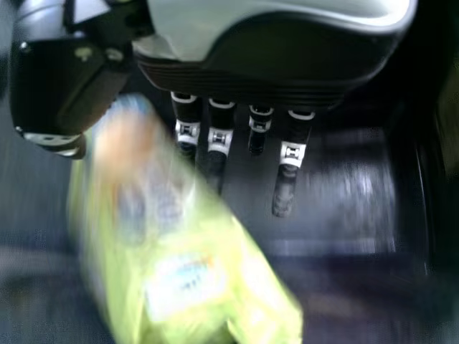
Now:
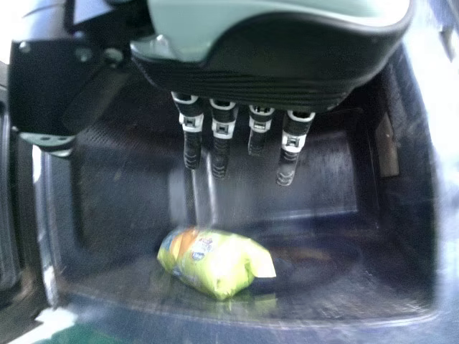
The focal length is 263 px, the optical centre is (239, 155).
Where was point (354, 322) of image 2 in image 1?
out of view
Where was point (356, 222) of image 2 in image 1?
[392, 262]
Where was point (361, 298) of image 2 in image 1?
out of view
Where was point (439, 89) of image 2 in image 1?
out of view
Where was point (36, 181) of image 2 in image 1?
out of view
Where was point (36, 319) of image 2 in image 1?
out of view
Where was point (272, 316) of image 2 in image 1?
out of view
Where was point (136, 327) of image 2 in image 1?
out of view
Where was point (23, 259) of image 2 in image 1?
out of view
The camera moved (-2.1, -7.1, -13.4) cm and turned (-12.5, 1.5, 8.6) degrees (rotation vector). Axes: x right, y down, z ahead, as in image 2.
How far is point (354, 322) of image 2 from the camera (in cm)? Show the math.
Same point in image 1: out of view, so can't triangulate
Depth by eye ≈ 11.1 cm
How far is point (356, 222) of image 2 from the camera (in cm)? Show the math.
Same point in image 1: (392, 262)
Lens distortion: too large to triangulate
Depth by eye ≈ 37.7 cm
